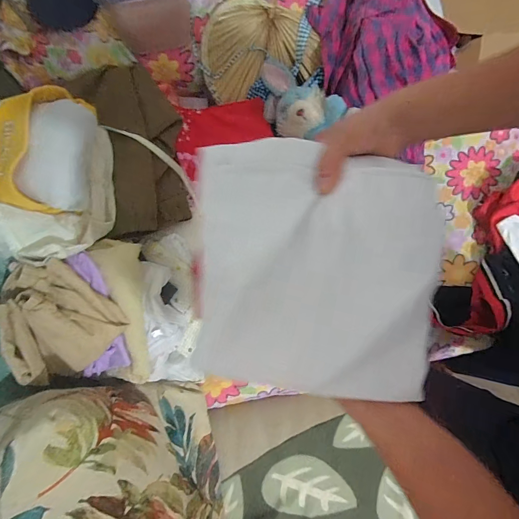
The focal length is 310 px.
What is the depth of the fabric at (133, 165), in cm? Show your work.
Opposite edges: (110, 66), (160, 229)
Physical size: about 33.6 cm
Size in pixels = sqrt((160 - 110)^2 + (229 - 66)^2) = 170 px
Depth = focal length * physical size / size in pixels = 310 * 33.6 / 170 = 61.3 cm
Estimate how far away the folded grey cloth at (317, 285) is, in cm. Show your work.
Opposite edges: (314, 141), (315, 395)
Physical size: about 23.7 cm
Size in pixels = sqrt((315 - 314)^2 + (395 - 141)^2) = 254 px
Depth = focal length * physical size / size in pixels = 310 * 23.7 / 254 = 28.9 cm
